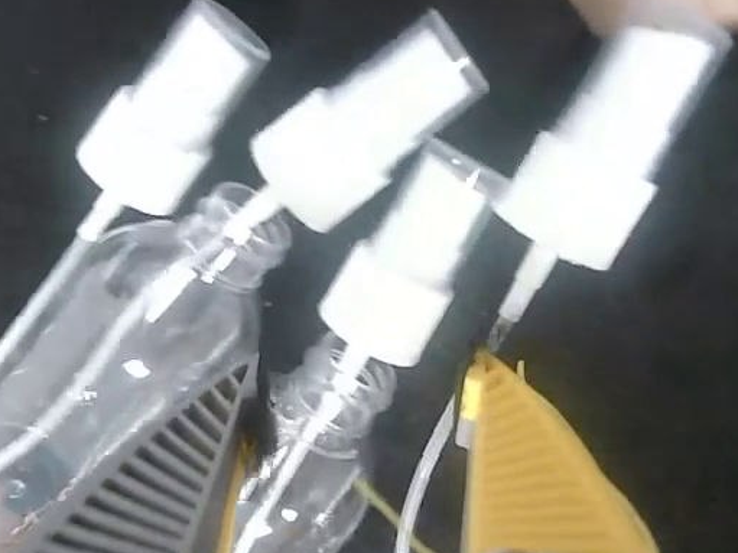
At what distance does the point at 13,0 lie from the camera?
175 mm

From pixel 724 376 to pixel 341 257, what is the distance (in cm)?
8.7

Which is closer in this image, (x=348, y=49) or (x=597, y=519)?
(x=597, y=519)

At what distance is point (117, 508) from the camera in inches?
3.57

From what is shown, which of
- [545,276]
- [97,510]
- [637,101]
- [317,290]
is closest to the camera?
[97,510]

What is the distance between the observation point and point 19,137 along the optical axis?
0.19m

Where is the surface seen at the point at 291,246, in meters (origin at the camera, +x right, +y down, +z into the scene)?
(-0.020, -0.008, 0.164)

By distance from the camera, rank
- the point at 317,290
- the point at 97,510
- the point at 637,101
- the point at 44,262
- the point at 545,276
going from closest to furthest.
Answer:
the point at 97,510, the point at 637,101, the point at 545,276, the point at 317,290, the point at 44,262

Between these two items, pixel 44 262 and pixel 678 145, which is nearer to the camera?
pixel 678 145

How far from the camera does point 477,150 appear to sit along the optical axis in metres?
0.14

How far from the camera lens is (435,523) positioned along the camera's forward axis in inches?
6.82

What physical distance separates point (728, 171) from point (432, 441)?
0.09 m

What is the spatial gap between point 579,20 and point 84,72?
12.5cm

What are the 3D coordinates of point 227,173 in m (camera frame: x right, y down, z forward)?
(-0.036, -0.026, 0.166)

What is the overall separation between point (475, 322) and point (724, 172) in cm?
5.8

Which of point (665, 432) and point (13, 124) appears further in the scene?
point (13, 124)

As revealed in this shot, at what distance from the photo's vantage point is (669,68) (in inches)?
4.69

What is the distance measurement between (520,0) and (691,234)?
5.8 centimetres

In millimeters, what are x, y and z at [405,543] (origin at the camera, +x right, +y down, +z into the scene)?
(10, 72, 178)

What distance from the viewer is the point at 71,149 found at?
0.18 m

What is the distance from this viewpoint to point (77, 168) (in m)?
0.18

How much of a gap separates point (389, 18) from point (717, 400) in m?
0.11

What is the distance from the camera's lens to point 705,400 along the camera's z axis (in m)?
0.14
